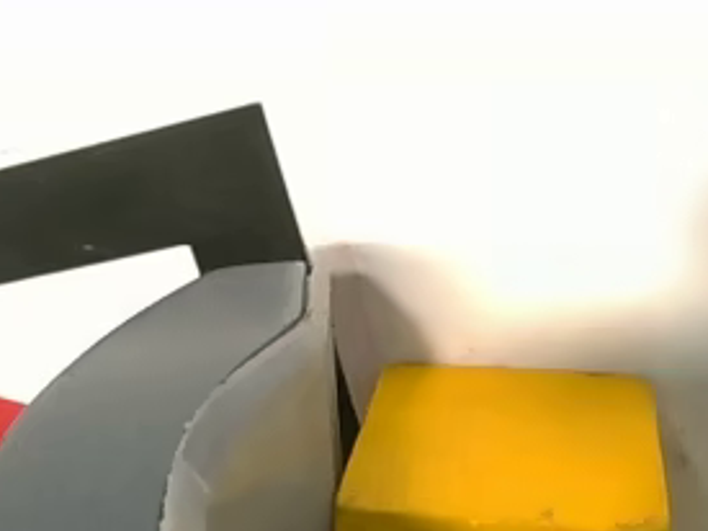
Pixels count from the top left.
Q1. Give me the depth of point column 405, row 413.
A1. The camera is 5.5 inches from point column 405, row 413.

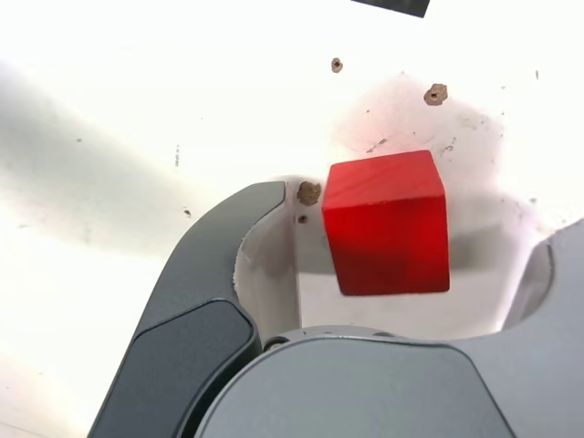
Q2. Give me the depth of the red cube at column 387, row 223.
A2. The camera is 4.5 inches from the red cube at column 387, row 223.

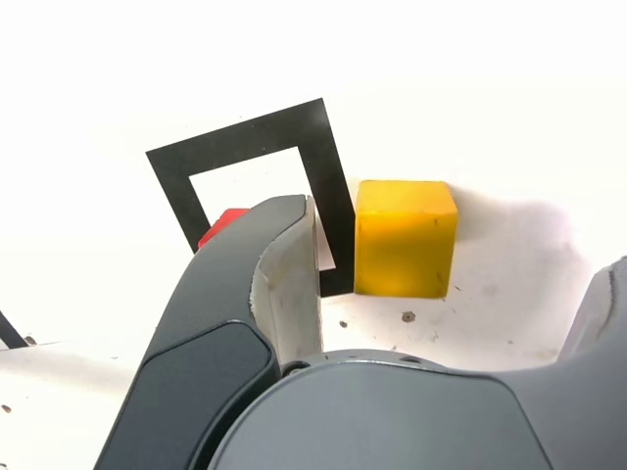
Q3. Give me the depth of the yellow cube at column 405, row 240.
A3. The camera is 6.0 inches from the yellow cube at column 405, row 240.

